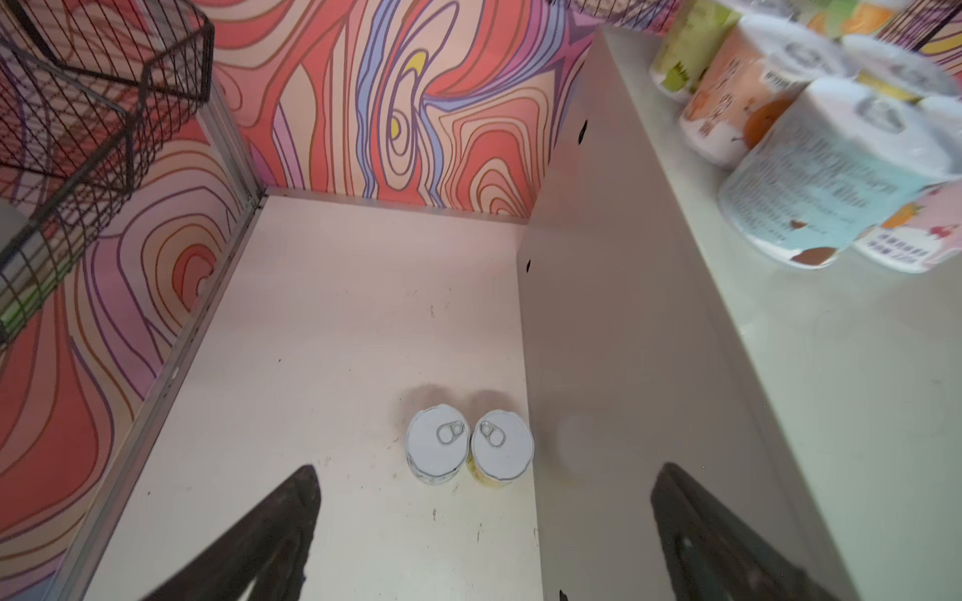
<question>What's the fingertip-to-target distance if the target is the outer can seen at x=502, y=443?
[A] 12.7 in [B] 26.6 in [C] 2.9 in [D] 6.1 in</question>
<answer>A</answer>
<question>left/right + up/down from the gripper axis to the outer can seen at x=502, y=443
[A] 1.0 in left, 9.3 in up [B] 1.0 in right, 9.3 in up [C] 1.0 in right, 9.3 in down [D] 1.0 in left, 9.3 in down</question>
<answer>C</answer>
